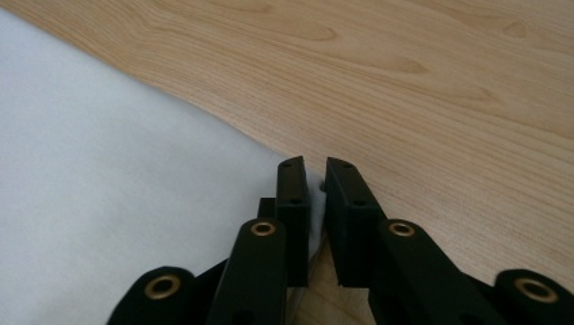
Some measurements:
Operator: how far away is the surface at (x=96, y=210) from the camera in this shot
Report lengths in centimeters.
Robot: 9.0cm, roughly.
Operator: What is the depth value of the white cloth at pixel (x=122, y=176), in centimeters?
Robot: The depth is 9.5cm.
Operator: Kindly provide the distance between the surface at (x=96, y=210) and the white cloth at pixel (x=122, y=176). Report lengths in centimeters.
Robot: Roughly 1.3cm in a straight line.
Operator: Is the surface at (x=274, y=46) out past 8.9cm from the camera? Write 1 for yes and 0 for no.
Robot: 1
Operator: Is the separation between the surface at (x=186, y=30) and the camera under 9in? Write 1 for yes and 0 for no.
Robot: 1
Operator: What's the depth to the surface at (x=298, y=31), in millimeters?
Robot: Close to 161mm.
